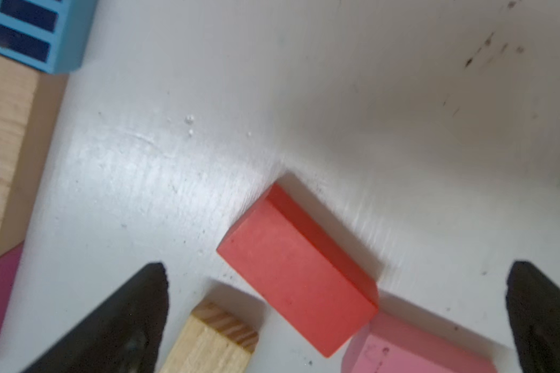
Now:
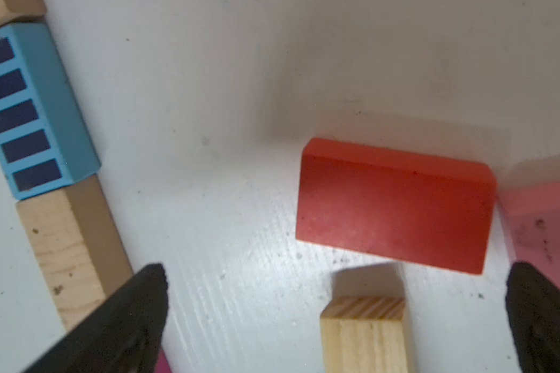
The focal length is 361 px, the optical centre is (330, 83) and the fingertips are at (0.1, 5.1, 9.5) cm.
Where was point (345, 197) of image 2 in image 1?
[274, 248]
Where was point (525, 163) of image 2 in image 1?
[398, 298]
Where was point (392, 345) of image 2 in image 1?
[234, 367]
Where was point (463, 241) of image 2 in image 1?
[331, 330]
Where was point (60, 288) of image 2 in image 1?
out of view
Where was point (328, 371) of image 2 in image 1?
[170, 356]
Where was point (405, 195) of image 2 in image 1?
[317, 275]
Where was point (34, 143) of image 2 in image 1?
[39, 16]
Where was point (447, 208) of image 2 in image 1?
[337, 302]
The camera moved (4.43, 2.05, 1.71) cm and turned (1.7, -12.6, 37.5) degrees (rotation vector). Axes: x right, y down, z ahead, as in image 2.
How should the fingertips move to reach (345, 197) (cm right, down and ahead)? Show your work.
Match in image 1: (274, 248)
Lens distortion: small
Corrected for the turn = (274, 248) rotated by (-1.7, 12.6, -37.5) degrees = (468, 239)
Disparity in x = 468 - 345 = 123 px
Pixels from centre = 468 - 330 = 138 px
Depth = (focal length · move right - pixels from centre · move ahead) / disparity = (361 · 4.43 - 138 · 1.71) / 123 = (1599.23 - 235.98) / 123 = 1363.25 / 123 = 11.1 cm
Right of the camera ≈ 0.5 cm
Down from the camera ≈ 3.3 cm
From the fingertips = (right, down, depth) - fingertips = (0.5, 3.3, 11.1) - (0.1, 5.1, 9.5) = (0.4, -1.8, 1.6) cm
Between the fingers? no
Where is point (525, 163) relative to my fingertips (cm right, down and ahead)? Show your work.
Match in image 1: (398, 298)
Lens distortion: small, but non-square pixels can throw off triangulation
Estimated depth ≈ 12.6 cm
Right of the camera ≈ 6.8 cm
Down from the camera ≈ 2.6 cm
From the fingertips = (right, down, depth) - fingertips = (6.8, 2.6, 12.6) - (0.1, 5.1, 9.5) = (6.7, -2.5, 3.1) cm
Between the fingers? no
